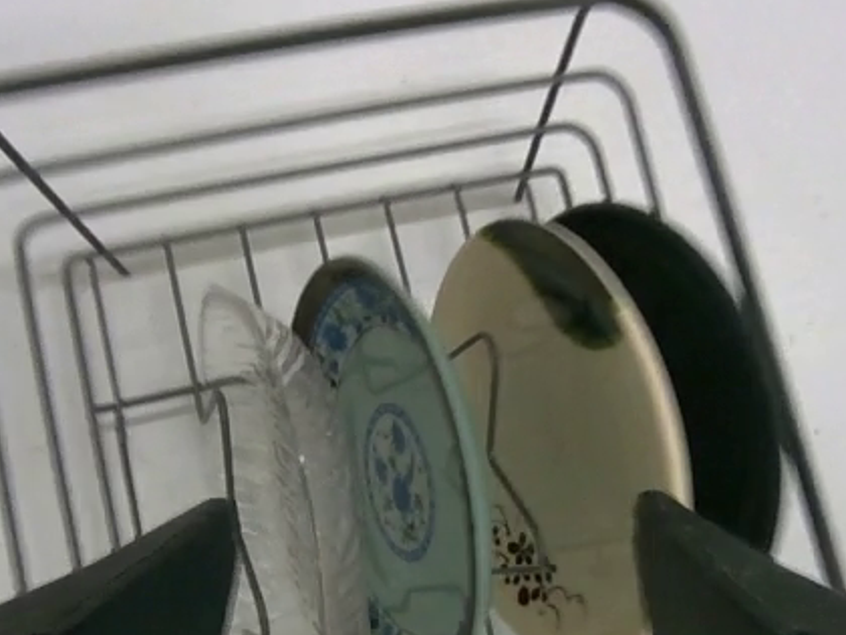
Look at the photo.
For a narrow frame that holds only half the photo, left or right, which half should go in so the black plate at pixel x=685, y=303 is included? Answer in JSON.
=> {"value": "right"}
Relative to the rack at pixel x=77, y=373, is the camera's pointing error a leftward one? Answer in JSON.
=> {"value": "no"}
